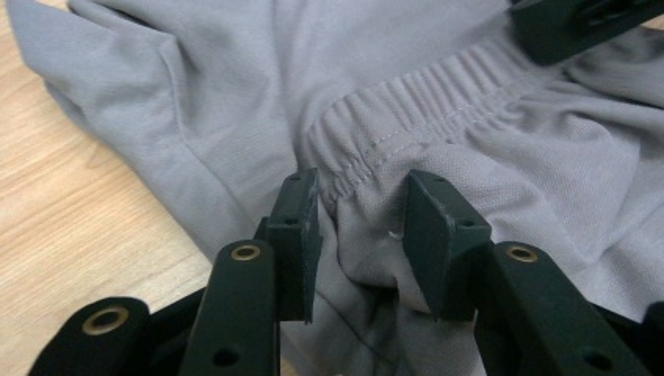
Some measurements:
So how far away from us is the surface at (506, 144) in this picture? Approx. 11.8 centimeters.
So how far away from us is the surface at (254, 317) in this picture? Approx. 5.4 centimeters.
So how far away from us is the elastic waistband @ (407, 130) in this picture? Approx. 12.1 centimeters.
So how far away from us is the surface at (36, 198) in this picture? Approx. 14.1 centimeters.
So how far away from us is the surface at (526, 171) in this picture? Approx. 11.2 centimeters.
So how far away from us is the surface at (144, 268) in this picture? Approx. 12.8 centimeters.
